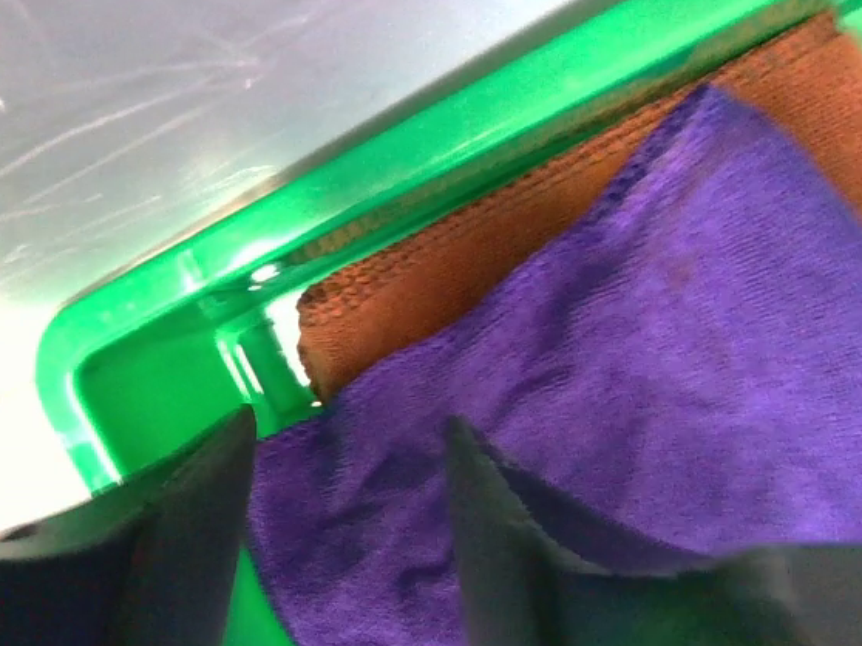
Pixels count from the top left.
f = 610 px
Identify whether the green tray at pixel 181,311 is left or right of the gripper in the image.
Left
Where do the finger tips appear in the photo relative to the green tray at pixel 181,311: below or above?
Below
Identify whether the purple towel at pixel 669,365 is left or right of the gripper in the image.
Right
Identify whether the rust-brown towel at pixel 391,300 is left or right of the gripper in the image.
Right
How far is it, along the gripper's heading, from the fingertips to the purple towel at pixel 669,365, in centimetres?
1.0cm
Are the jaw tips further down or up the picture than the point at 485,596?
Up
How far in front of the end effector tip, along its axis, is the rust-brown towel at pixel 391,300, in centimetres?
3.1cm
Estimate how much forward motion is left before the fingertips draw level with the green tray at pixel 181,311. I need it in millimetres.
6mm
